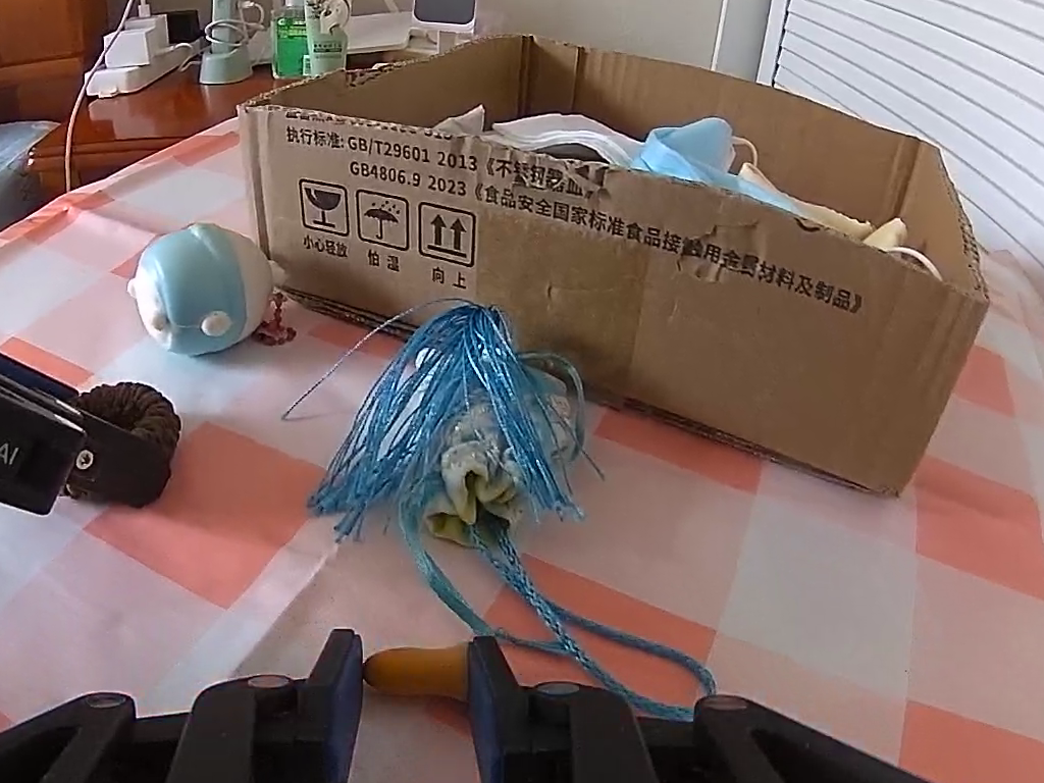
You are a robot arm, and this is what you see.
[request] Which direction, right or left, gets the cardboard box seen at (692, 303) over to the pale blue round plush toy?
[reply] left
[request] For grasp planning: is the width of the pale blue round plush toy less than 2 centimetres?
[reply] No.
